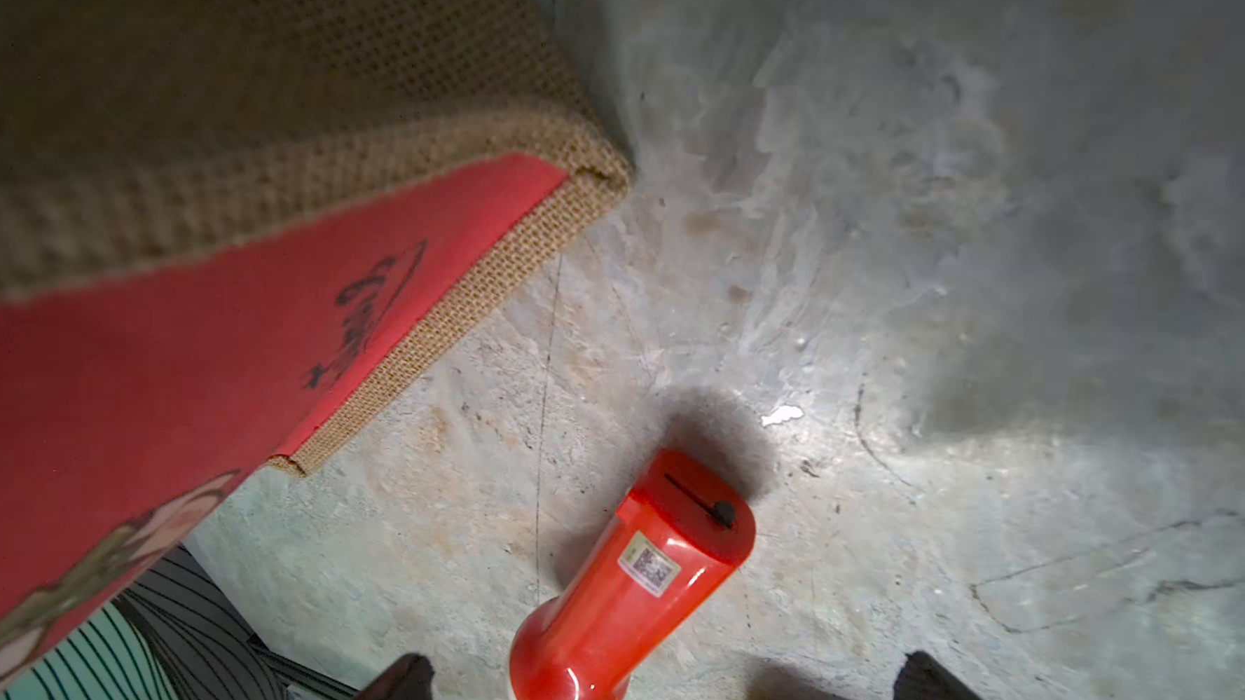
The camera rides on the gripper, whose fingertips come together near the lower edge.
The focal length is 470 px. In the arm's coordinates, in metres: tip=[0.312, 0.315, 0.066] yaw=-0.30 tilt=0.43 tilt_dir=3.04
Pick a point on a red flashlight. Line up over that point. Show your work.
Red flashlight: pixel (629, 591)
Where the gripper would land: (713, 550)
Error right in the picture ≈ -0.021 m
Error up in the picture ≈ -0.019 m
Picture right, in the arm's axes = (cos(yaw), sin(yaw)) = (cos(-0.30), sin(-0.30)) = (0.955, -0.296)
Picture up, in the arm's axes = (-sin(yaw), cos(yaw)) = (0.296, 0.955)
Move = error right * picture right + error up * picture up = -0.021 * (0.955, -0.296) + (-0.019) * (0.296, 0.955) = (-0.026, -0.012) m
Target = tip + move = (0.312, 0.315) + (-0.026, -0.012) = (0.286, 0.303) m
Length of the move = sqrt((-0.026)^2 + (-0.012)^2) = 0.029 m
Lined up to begin with (within 0.02 m)? 0.029 >= 0.02, so no
